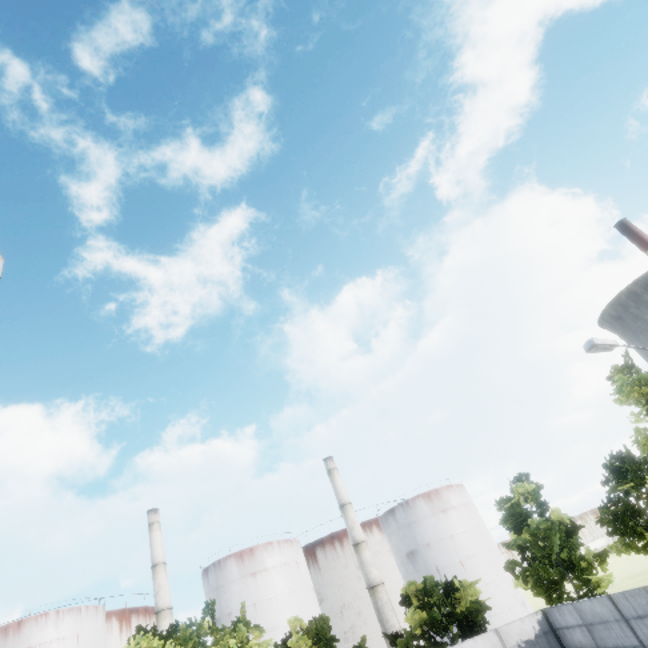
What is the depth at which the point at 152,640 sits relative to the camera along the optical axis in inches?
861

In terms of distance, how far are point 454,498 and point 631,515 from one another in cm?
3927

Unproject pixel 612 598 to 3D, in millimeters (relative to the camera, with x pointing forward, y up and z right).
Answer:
(19018, -11676, 12090)

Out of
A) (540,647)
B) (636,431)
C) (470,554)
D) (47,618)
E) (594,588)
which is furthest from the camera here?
(470,554)

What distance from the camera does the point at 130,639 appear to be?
21986mm

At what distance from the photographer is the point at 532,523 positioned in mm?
26061

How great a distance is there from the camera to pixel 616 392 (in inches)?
755

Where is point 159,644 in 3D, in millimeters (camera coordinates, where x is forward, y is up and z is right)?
(22496, -17793, -9205)

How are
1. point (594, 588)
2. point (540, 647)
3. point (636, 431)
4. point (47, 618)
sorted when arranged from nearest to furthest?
point (636, 431)
point (540, 647)
point (594, 588)
point (47, 618)

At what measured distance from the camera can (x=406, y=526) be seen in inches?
2207

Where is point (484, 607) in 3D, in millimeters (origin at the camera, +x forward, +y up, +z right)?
(25701, -16746, 9276)

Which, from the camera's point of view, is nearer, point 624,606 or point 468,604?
point 624,606

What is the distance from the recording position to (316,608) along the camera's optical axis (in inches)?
1956

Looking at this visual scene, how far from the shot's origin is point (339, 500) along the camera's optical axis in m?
55.6

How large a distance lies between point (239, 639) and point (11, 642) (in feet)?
114

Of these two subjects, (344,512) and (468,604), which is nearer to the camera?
(468,604)

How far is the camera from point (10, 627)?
4118cm

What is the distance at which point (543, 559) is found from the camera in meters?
24.8

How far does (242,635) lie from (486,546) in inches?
1609

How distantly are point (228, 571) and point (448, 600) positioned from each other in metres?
32.0

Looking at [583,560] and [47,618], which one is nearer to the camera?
[583,560]

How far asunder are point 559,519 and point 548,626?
19.3 ft

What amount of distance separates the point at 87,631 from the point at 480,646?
1759 inches
